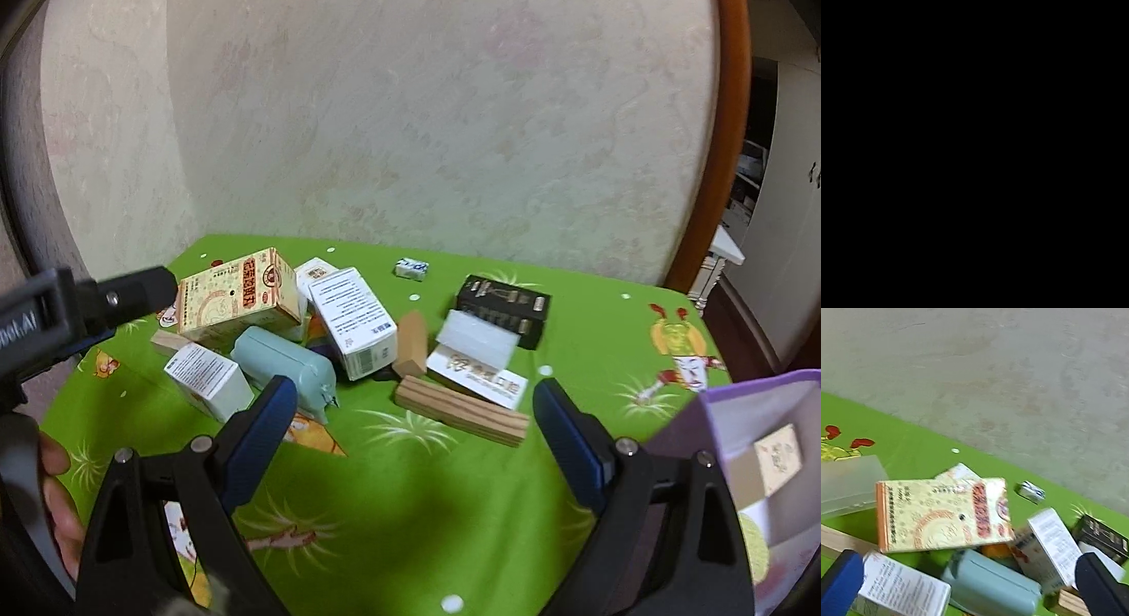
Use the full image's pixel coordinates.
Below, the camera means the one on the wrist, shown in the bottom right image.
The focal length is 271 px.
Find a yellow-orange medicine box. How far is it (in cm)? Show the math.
Pixel: (942, 516)
Endpoints: (877, 517), (1008, 511)
Apparent span = sqrt((1008 - 877)**2 + (517 - 511)**2) = 131 px
Real span ~ 9.7 cm
Distance from the camera = focal length * real span / apparent span = 271 * 9.7 / 131 = 20.1 cm
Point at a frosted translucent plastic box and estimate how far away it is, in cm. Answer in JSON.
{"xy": [844, 490], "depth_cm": 23.8}
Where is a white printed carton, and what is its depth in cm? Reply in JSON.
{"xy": [906, 596], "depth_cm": 17.2}
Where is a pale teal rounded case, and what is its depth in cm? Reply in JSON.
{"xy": [990, 587], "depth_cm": 18.8}
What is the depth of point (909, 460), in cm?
33.9
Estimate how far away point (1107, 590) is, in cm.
7.8
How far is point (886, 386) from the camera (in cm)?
37.1
